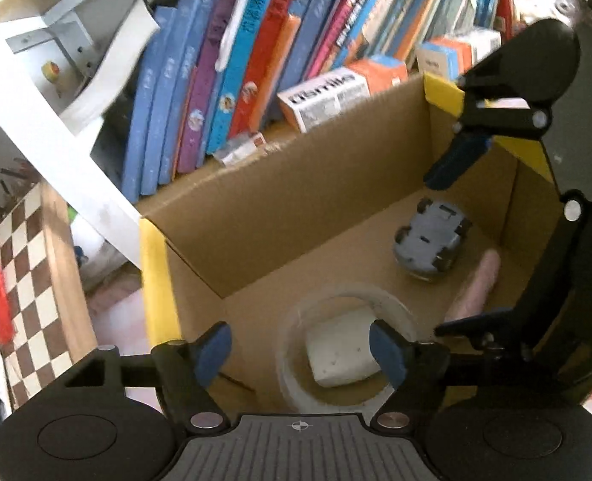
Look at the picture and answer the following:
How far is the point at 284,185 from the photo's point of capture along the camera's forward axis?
8.86 inches

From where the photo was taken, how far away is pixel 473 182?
218mm

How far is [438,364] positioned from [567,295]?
0.057 m

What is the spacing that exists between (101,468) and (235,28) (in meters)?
0.348

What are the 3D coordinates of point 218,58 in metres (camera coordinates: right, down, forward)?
(-0.080, -0.188, 0.283)

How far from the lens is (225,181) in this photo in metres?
0.206

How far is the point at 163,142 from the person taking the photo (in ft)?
1.071

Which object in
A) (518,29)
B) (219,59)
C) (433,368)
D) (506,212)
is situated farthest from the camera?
(518,29)

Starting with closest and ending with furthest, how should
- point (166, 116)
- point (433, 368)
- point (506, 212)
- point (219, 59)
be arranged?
point (433, 368) → point (506, 212) → point (219, 59) → point (166, 116)

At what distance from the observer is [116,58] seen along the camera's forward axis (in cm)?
21.2

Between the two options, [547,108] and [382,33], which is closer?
[547,108]

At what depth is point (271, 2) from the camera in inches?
10.49

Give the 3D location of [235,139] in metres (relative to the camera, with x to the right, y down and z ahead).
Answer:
(-0.068, -0.115, 0.345)

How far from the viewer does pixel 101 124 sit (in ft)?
0.938

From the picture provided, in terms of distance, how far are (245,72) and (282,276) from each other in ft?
0.728

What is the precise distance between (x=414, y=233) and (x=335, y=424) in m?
0.178

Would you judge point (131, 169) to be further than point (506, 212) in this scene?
Yes

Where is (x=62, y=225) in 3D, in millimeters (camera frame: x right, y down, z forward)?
(-252, -19, 275)

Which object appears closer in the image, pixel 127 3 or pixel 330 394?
pixel 330 394

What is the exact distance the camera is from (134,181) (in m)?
0.341

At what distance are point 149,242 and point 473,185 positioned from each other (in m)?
0.239

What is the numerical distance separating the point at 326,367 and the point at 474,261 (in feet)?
0.475

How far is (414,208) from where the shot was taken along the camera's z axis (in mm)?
276
